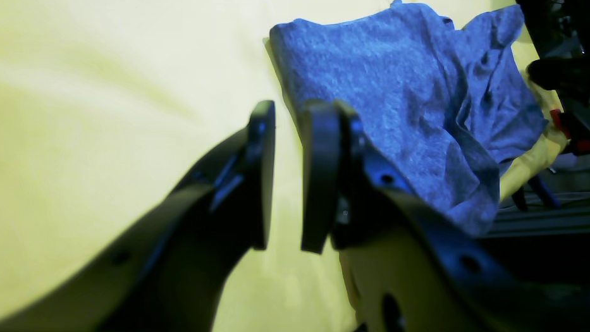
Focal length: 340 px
Camera distance of pixel (442, 144)?
Answer:
about 312 mm
What's the camera's distance to pixel (72, 155)?
Answer:
about 165 mm
Work out how far pixel (179, 21) is from pixel (430, 223).
Answer:
about 201 mm
is pixel (244, 262) closer than 100 mm to the camera
Answer:
no
Is pixel (38, 13) less than 400 mm from the camera?
Answer:
yes
Judging from the image, how far is pixel (442, 144) from pixel (136, 140)?
Answer:
about 254 mm
how far away is pixel (430, 223) from the camera in this shot
Answer:
about 72 mm
